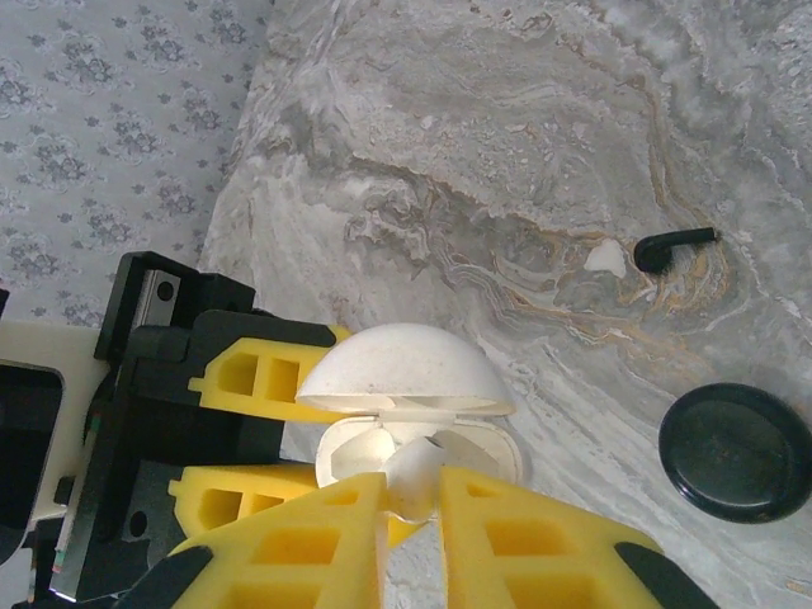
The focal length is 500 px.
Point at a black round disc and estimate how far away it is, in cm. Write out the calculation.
Location: (735, 449)
Edges: (735, 383), (735, 522)
Apparent span = 522 - 383 = 139 px
Actual span ≈ 4.8 cm
Depth = focal length × actual span / apparent span = 500 × 4.8 / 139 = 17.3 cm
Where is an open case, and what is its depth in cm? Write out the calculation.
Location: (404, 368)
Edges: (376, 327), (429, 483)
Apparent span = √((429 - 376)² + (483 - 327)²) = 165 px
Actual span ≈ 3.2 cm
Depth = focal length × actual span / apparent span = 500 × 3.2 / 165 = 9.7 cm
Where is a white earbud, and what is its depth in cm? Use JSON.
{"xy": [421, 473], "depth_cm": 9.0}
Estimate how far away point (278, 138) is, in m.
0.53
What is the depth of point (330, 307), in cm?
40.2
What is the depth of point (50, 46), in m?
0.53
